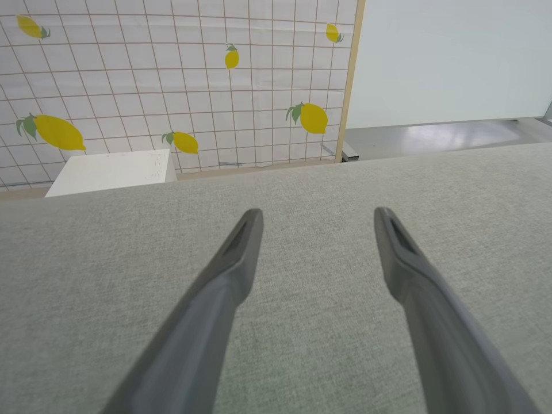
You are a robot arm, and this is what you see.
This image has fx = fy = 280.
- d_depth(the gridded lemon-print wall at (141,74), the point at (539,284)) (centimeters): 47
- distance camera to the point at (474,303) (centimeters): 14
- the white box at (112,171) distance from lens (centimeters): 65
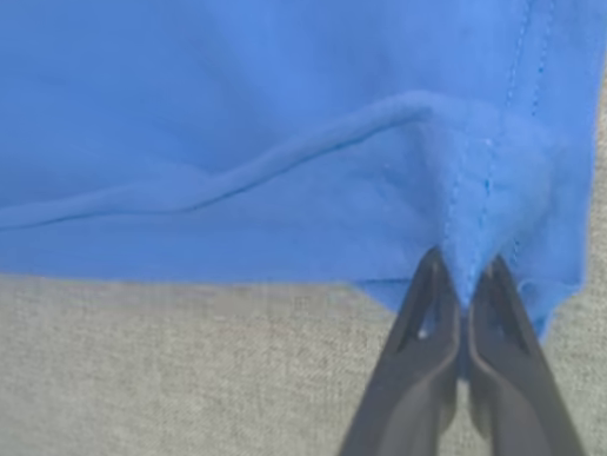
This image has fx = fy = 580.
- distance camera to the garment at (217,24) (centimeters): 14
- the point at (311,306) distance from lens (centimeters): 14
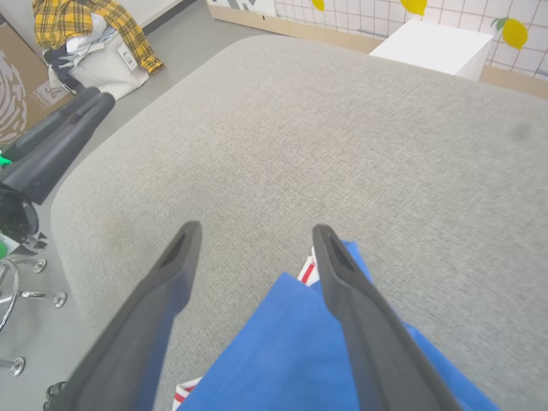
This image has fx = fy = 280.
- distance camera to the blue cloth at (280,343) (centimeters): 20
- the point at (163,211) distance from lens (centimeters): 32
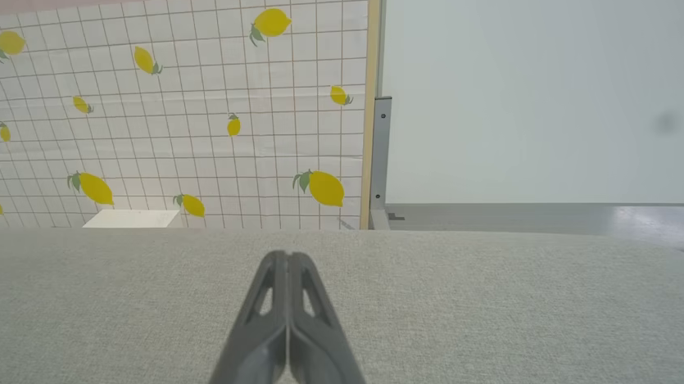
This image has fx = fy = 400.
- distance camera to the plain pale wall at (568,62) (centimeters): 105
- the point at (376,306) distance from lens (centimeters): 33
